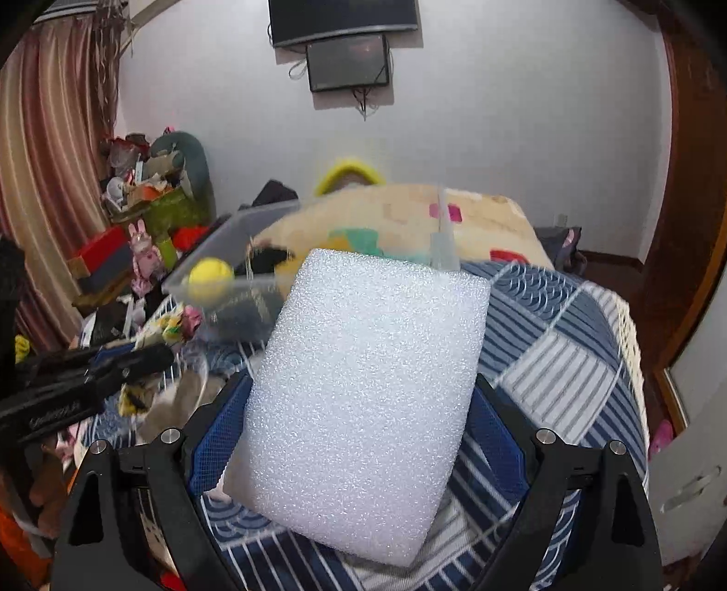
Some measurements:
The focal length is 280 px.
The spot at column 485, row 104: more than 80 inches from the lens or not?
no
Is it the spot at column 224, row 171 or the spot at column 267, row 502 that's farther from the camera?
spot at column 224, row 171
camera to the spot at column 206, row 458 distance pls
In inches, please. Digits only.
2.4
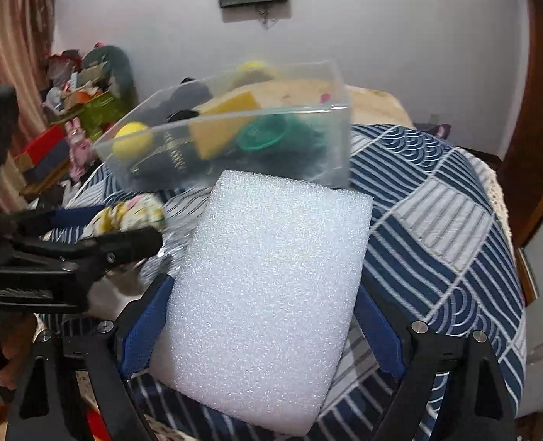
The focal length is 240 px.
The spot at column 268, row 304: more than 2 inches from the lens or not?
yes
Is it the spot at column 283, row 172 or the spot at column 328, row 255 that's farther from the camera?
spot at column 283, row 172
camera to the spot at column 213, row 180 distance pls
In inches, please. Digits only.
8.3
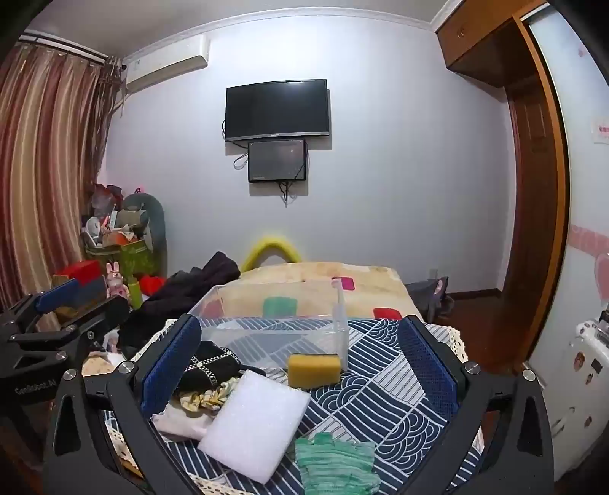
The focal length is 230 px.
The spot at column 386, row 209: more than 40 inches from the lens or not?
yes
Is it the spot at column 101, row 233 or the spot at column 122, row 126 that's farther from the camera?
spot at column 122, row 126
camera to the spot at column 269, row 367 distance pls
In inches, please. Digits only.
12.5
